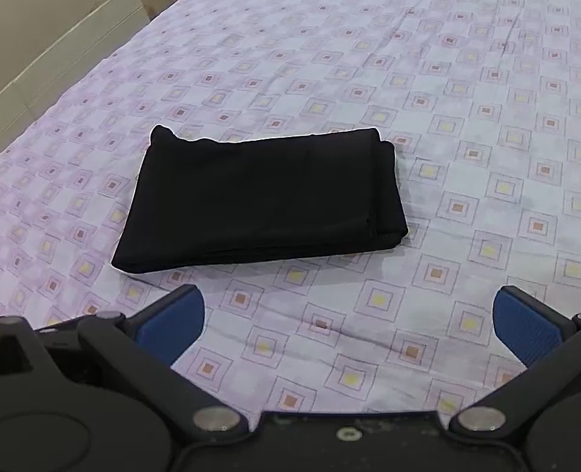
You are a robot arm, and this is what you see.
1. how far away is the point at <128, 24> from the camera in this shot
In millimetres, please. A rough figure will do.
About 1579 mm
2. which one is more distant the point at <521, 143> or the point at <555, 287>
The point at <521, 143>
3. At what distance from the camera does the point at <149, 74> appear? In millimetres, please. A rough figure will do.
About 769 mm
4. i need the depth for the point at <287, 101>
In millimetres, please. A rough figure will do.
About 611 mm
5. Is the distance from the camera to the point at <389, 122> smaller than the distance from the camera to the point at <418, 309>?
Nope
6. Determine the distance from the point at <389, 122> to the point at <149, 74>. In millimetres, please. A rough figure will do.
About 477 mm
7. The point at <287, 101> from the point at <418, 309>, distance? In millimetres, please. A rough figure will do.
About 356 mm
